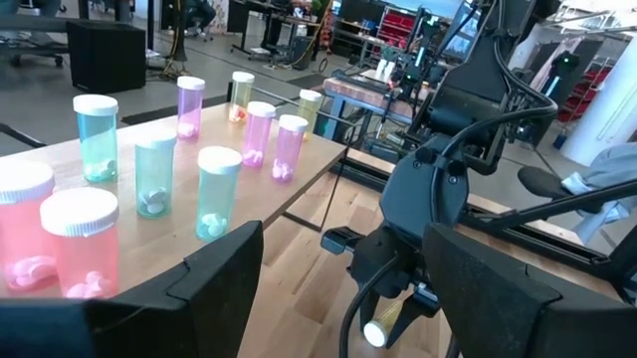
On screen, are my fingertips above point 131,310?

Yes

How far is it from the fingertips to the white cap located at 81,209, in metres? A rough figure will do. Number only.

0.11

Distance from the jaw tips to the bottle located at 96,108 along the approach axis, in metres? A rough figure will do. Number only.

0.13

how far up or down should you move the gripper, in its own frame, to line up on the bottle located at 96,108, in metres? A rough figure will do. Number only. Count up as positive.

0.03

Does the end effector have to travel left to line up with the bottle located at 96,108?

Yes

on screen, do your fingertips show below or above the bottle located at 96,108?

Below

